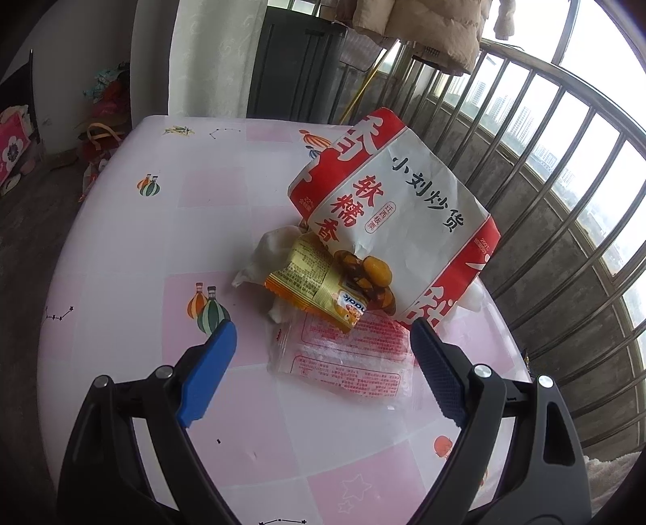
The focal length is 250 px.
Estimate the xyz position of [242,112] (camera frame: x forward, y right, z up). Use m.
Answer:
(0.790, -0.314, 0.549)

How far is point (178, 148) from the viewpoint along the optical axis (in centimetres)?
33.8

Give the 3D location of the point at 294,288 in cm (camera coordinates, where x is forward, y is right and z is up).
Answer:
(18.0, -2.2, -2.4)

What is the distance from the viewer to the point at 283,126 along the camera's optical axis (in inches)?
19.20

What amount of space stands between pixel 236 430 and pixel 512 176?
1.03 metres

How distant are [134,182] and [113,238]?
10.7 cm

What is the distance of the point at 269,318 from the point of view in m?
0.21

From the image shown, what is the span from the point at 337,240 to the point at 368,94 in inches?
63.99

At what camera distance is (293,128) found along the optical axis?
492 mm

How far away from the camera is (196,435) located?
127mm

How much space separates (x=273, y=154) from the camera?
0.39 m

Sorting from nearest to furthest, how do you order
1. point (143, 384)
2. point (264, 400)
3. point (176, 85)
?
point (143, 384), point (264, 400), point (176, 85)

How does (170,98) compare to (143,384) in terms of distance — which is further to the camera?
(170,98)

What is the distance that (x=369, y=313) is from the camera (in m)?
0.20

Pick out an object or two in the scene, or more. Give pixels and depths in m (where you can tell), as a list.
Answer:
- pink table [161, 225]: 0.235 m
- orange packet [315, 282]: 0.184 m
- dark cabinet [298, 65]: 0.735 m
- clear red-printed wrapper [347, 359]
- beige coat [432, 28]
- metal railing [565, 210]

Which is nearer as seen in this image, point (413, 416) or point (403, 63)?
point (413, 416)

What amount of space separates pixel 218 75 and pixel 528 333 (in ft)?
4.56

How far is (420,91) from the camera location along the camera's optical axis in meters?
1.14
